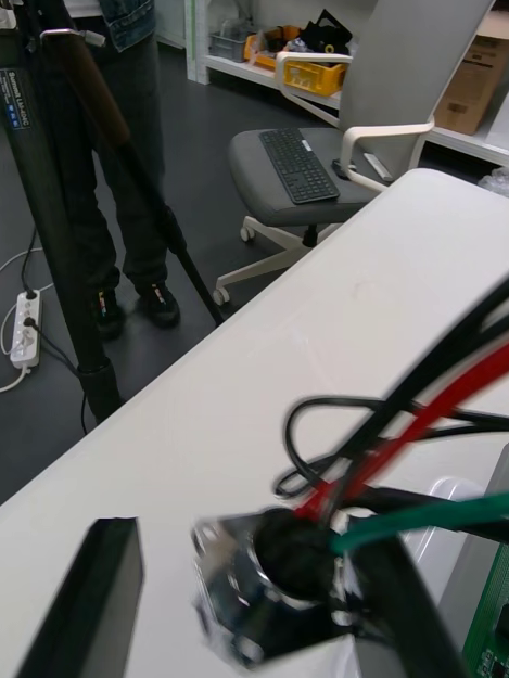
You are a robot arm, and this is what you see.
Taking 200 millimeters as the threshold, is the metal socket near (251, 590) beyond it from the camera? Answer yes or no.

No.

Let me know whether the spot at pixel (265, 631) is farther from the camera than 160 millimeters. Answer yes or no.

No.

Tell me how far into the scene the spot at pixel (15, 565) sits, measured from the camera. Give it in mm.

310 millimeters.

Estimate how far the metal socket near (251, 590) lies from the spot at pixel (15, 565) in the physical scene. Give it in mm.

306 millimeters.

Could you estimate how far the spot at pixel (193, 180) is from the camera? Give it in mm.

2067 millimeters.

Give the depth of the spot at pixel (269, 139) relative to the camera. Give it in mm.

1293 millimeters.

